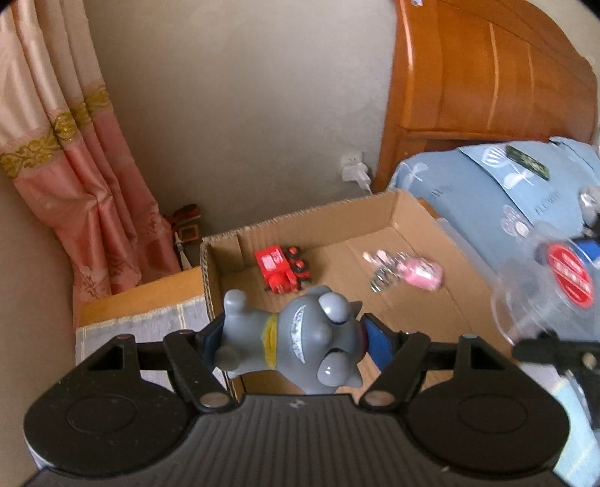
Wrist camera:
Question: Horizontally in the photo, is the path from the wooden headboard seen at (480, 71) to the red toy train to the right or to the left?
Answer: left

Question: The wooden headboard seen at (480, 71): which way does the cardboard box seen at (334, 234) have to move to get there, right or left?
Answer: right

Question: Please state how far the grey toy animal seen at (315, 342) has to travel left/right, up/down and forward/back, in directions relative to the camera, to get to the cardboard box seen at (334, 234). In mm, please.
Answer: right 38 millimetres, up 58 millimetres, forward 230 millimetres

